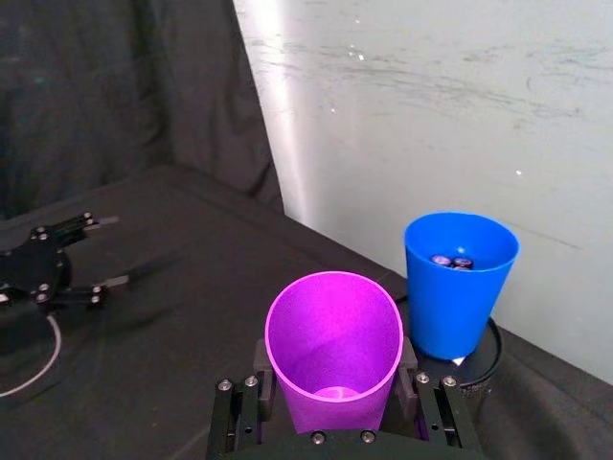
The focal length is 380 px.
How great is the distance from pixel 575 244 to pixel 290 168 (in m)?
0.68

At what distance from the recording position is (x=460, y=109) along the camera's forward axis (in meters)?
0.59

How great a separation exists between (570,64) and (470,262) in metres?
0.37

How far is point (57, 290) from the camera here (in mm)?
333

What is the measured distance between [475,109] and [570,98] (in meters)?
0.13

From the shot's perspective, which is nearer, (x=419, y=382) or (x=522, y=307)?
(x=419, y=382)

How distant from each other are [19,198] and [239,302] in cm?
53.4

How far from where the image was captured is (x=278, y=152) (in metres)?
1.01

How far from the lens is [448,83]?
590 millimetres

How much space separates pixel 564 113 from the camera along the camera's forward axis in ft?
1.59

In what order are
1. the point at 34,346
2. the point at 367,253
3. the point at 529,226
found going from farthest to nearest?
the point at 367,253 → the point at 529,226 → the point at 34,346

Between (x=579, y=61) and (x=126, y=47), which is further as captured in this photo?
(x=126, y=47)

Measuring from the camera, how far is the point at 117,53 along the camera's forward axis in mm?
695

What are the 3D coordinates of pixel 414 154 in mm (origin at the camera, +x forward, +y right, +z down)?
(702, 202, -141)

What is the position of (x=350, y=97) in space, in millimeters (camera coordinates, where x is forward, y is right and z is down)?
(762, 90, -270)

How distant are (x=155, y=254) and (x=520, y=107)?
55.7cm

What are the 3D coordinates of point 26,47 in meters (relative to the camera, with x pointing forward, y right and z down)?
(0.615, -0.459, -0.301)

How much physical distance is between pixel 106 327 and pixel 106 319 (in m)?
0.01

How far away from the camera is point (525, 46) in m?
0.49

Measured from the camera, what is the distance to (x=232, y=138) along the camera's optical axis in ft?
2.85

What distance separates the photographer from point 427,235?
0.25 m

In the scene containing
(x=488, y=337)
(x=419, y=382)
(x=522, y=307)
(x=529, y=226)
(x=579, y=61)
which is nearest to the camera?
(x=419, y=382)

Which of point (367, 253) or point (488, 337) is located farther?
point (367, 253)
